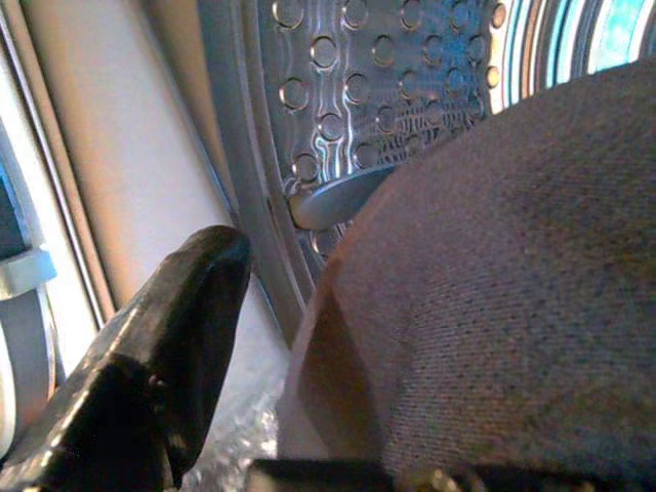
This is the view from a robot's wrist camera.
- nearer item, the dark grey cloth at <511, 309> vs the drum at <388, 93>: dark grey cloth
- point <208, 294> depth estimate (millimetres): 73
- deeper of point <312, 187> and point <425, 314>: point <312, 187>
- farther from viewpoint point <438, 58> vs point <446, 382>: point <438, 58>
